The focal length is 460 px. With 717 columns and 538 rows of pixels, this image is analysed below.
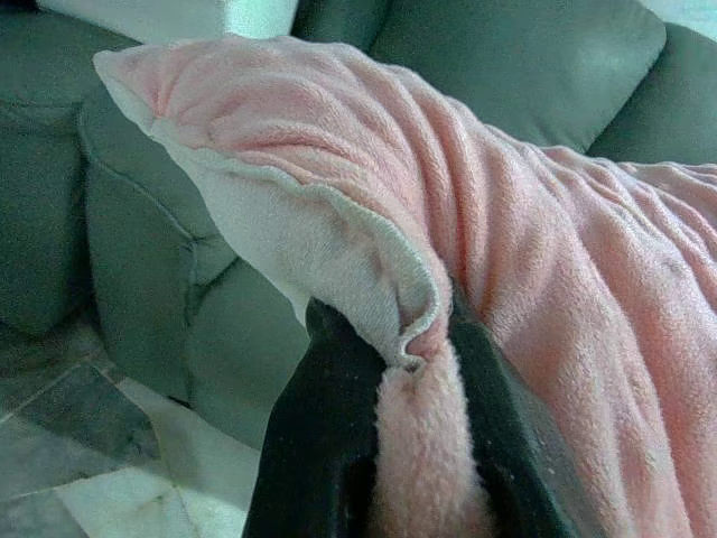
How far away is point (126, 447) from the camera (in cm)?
84.4

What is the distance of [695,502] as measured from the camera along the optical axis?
3.15 inches

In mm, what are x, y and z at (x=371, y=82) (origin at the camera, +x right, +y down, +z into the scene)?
(2, -48, 118)

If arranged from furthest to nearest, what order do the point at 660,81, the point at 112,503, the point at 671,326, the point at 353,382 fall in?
1. the point at 660,81
2. the point at 112,503
3. the point at 671,326
4. the point at 353,382

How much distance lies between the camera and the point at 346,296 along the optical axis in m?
0.073

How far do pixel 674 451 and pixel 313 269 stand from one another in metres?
0.074

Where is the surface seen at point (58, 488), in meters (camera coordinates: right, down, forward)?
(-0.513, 0.368, 0.764)

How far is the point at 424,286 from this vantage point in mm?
66

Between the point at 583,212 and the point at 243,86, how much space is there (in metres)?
0.094

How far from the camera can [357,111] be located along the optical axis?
10.5 centimetres

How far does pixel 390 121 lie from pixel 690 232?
0.102 meters

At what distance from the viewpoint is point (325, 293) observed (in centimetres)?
7.8

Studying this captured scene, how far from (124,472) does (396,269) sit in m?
0.939

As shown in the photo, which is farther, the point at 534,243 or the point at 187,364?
the point at 187,364

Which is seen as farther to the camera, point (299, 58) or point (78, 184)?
point (78, 184)

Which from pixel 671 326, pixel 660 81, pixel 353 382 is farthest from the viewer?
pixel 660 81

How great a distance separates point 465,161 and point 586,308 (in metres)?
0.041

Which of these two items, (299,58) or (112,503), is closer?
(299,58)

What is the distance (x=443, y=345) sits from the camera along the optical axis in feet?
0.208

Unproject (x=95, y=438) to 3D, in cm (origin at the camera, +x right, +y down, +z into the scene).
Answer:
(-49.4, 31.3, 83.6)

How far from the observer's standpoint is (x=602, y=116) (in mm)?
948

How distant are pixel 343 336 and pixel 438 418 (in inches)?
0.76

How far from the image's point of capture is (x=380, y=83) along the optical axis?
0.117 meters
